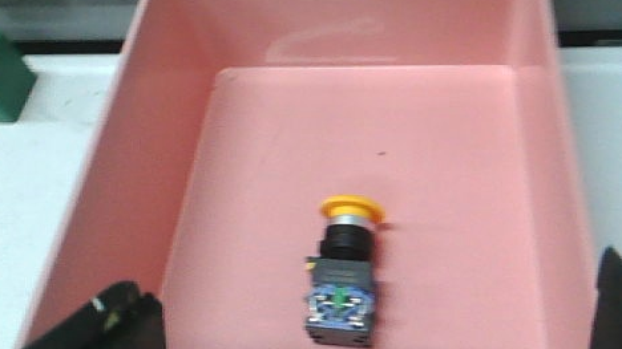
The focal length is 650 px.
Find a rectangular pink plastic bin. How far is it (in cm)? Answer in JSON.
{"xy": [291, 77], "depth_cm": 47.5}
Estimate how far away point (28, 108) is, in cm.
48.6
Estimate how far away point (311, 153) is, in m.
0.43
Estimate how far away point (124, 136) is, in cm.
35.3
